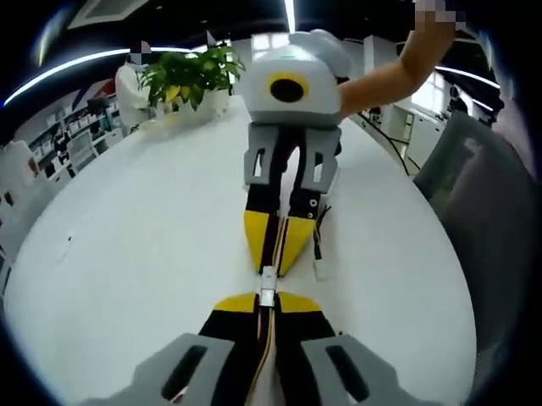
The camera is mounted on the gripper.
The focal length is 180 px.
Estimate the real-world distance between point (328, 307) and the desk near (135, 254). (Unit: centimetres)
20.0 centimetres.

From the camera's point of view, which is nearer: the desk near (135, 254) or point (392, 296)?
Point (392, 296).

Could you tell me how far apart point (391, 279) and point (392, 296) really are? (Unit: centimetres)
1.7 centimetres.

